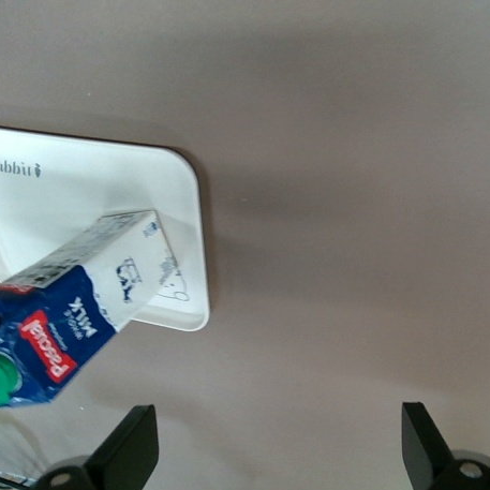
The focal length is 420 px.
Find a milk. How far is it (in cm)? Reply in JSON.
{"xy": [59, 322], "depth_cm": 31.7}
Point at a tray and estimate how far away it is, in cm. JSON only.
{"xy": [80, 192], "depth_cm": 43.6}
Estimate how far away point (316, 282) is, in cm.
42.1
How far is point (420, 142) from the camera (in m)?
0.327
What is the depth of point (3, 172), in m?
0.450
